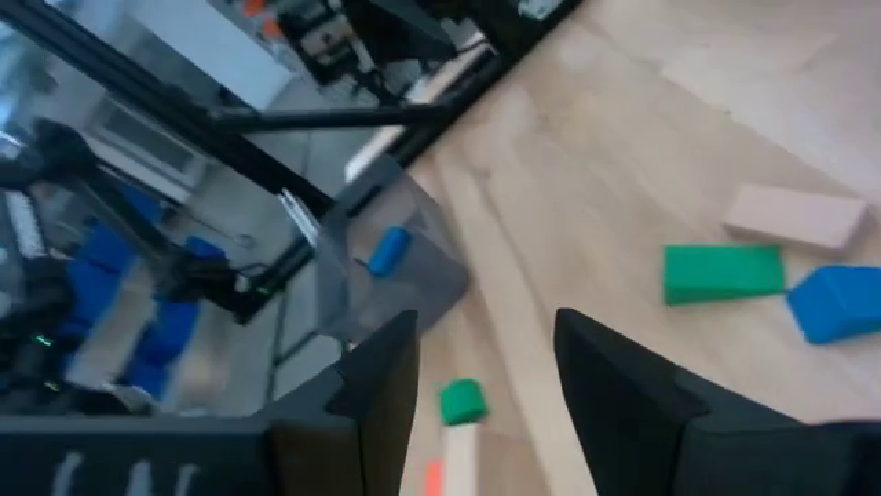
Of the green block @ [710, 273] and the blue block @ [833, 302], the one farther from the camera is the green block.
Width-wise, the green block @ [710, 273] comes in at 0.031 m.
The estimated distance from the blue block @ [833, 302] to the green block @ [710, 273] is 0.057 m.
